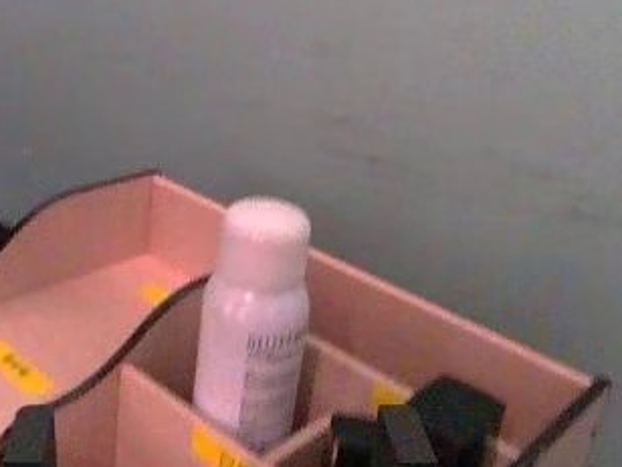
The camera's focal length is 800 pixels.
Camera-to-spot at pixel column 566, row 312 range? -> 45.3 cm
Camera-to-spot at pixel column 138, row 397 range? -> 35.1 cm
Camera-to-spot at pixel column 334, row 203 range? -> 50.7 cm
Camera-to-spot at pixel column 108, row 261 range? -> 47.9 cm
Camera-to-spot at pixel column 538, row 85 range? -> 42.2 cm
